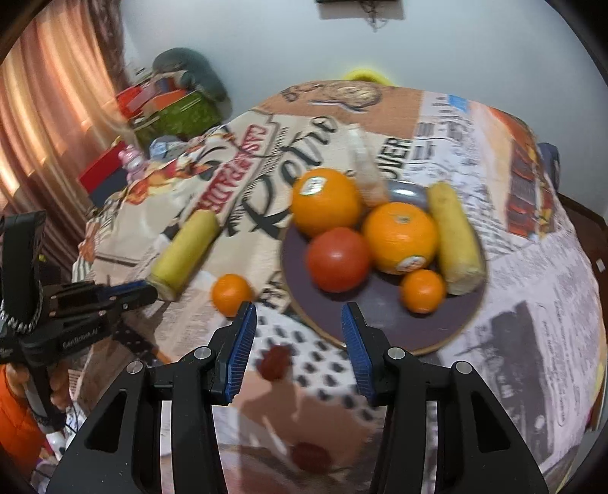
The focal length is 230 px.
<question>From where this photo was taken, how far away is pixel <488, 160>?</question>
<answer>roughly 0.246 m</answer>
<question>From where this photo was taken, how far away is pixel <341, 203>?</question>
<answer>roughly 0.188 m</answer>
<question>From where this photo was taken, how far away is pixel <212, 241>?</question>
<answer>roughly 0.263 m</answer>
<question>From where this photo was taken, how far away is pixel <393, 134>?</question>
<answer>roughly 0.339 m</answer>
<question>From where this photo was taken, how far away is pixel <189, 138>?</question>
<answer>roughly 1.225 m</answer>
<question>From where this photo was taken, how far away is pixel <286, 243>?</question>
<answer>roughly 0.215 m</answer>
